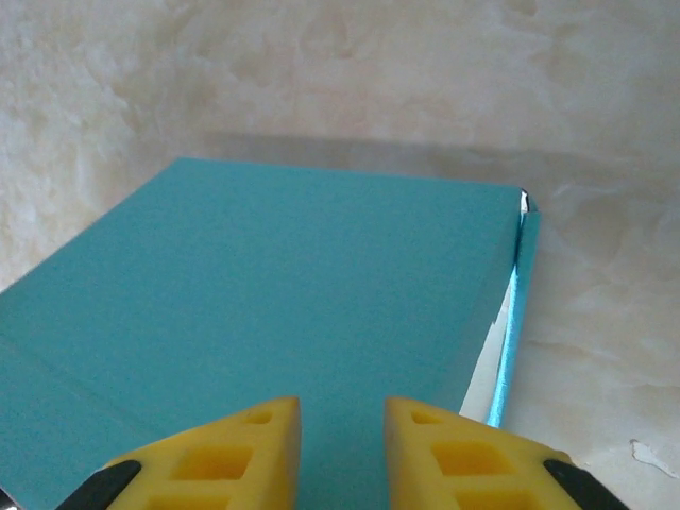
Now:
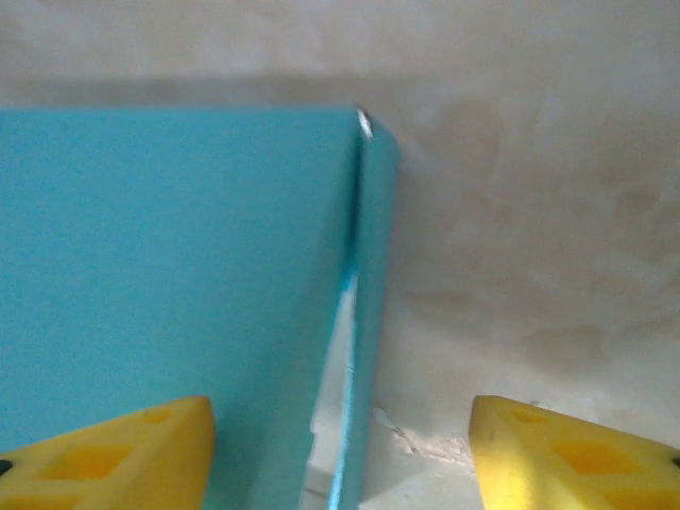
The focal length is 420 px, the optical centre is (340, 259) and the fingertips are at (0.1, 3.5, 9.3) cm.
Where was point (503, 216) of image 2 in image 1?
[620, 293]
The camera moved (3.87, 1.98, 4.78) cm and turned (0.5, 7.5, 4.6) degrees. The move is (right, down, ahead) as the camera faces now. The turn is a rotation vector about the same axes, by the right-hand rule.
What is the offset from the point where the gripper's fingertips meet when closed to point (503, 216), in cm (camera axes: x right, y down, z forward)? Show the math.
Same point in image 1: (620, 293)
Lens distortion: small
Corrected for the turn = (620, 293) rotated by (-0.5, -7.5, -4.6) degrees = (549, 275)
Shift in y = 275 - 216 = 59 px
Pixels from centre = 275 - 259 = 16 px
Depth = (focal length × move down - pixels from centre × move ahead) / shift = (420 × 1.98 - 16 × 4.78) / 59 = (831.6 - 76.48) / 59 = 755.12 / 59 = 12.8 cm
Right of the camera = (x - centre x) × depth / focal length = (503 - 340) × 12.8 / 420 = 5.0 cm
Down from the camera = (y - centre y) × depth / focal length = (216 - 259) × 12.8 / 420 = -1.3 cm
From the fingertips = (right, down, depth) - fingertips = (5.0, -1.3, 12.8) - (0.1, 3.5, 9.3) = (4.9, -4.8, 3.5) cm
Would the fingertips close on that exact spot? no
